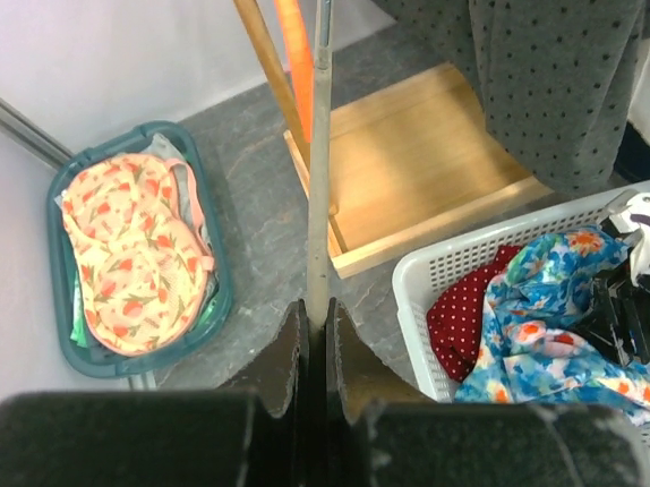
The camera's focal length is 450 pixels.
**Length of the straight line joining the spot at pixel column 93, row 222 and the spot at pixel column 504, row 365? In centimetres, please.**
56.7

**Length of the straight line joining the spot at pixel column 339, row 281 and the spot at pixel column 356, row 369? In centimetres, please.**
54.4

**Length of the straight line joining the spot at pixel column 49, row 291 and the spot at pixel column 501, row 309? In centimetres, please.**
60.0

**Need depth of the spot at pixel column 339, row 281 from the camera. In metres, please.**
0.629

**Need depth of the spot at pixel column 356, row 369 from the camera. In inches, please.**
3.4

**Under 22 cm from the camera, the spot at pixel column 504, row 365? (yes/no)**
no

